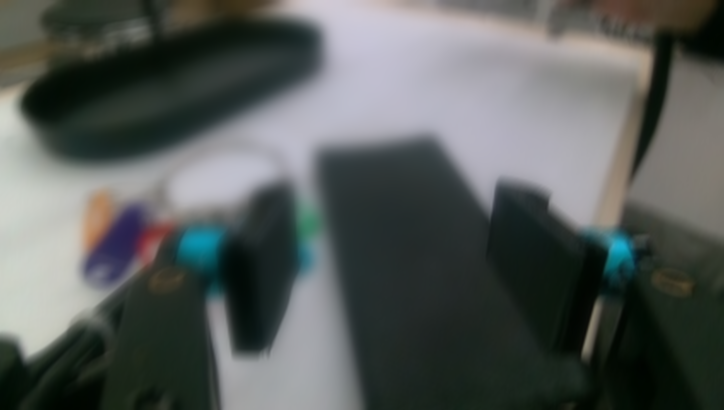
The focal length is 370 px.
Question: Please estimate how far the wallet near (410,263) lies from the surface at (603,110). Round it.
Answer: 28 cm

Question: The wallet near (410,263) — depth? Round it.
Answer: 20 cm

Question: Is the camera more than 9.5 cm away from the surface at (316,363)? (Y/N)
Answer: Y

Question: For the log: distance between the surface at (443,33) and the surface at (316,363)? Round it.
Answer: 48 cm

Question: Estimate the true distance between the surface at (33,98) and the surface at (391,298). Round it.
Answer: 34 cm

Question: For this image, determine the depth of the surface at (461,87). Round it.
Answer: 38 cm

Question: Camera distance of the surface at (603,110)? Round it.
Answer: 35 cm

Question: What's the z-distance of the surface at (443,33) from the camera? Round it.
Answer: 51 cm

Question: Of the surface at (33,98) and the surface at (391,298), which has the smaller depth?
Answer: the surface at (391,298)

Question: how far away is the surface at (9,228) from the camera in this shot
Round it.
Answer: 23 cm

